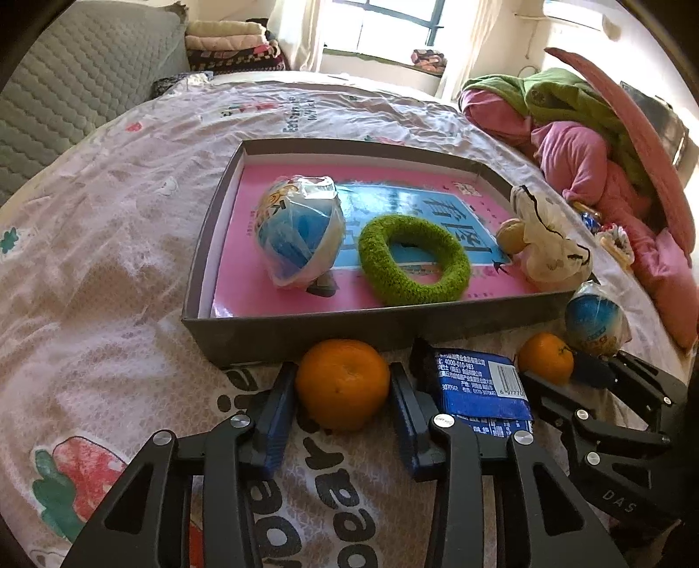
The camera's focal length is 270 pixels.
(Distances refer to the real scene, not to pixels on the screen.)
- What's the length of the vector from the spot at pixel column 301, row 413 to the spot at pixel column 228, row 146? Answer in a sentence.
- The vector from the spot at pixel column 301, row 413 to the spot at pixel column 228, row 146 has a length of 31 cm.
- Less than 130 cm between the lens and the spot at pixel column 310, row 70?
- no
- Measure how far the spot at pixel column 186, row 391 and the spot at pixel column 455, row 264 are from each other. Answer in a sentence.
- From the spot at pixel column 186, row 391 to the spot at pixel column 455, row 264 it is 16 cm.
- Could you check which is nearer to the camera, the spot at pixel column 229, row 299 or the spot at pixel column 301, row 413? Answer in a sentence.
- Between the spot at pixel column 229, row 299 and the spot at pixel column 301, row 413, the one that comes first in depth is the spot at pixel column 301, row 413.
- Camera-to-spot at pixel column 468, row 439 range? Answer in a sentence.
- The scene depth at the spot at pixel column 468, row 439 is 7 cm.
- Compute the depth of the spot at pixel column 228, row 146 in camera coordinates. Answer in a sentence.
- The spot at pixel column 228, row 146 is at a depth of 27 cm.
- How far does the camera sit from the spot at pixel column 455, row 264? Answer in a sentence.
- The image puts the spot at pixel column 455, row 264 at a depth of 15 cm.
